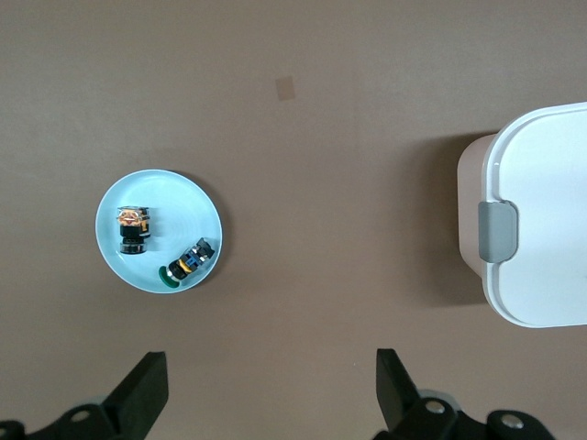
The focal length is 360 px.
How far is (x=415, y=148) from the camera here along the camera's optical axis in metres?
0.500

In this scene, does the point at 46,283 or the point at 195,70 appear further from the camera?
the point at 46,283

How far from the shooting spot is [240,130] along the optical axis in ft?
1.639

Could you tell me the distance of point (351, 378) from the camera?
0.574m

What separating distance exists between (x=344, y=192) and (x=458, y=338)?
11.60 inches

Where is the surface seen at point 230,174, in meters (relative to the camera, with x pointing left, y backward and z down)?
(0.095, -0.512, -0.071)

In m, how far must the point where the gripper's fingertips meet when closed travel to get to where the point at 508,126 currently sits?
0.331

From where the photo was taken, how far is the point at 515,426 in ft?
0.302

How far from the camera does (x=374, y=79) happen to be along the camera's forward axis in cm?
48.3

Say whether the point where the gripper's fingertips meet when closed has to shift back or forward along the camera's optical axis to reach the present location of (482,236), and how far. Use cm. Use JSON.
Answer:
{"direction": "forward", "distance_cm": 21.1}

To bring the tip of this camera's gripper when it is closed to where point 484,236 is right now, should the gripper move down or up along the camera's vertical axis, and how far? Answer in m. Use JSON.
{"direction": "up", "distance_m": 0.049}

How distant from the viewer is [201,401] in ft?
1.928

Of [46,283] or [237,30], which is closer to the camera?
[237,30]

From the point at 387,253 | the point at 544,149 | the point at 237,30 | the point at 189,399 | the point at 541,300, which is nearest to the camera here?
the point at 544,149

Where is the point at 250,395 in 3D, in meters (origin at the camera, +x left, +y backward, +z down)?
(0.075, -0.583, 0.283)

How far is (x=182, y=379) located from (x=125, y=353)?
0.335ft

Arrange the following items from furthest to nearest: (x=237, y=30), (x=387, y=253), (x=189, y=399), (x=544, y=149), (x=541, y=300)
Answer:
(x=189, y=399) → (x=387, y=253) → (x=237, y=30) → (x=541, y=300) → (x=544, y=149)

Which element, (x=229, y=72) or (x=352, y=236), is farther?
(x=352, y=236)

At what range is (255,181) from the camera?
514 millimetres

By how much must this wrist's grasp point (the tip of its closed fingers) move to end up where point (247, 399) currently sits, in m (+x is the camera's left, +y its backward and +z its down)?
(0.071, -0.421, 0.228)

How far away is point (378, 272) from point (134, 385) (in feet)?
1.489

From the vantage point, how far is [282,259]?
53.6cm

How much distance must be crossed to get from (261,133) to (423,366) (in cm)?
44.1

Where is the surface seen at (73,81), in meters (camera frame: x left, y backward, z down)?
(0.309, -0.489, -0.199)

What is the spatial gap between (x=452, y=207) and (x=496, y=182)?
15.9 cm

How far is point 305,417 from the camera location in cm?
59.0

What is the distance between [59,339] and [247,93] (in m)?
0.492
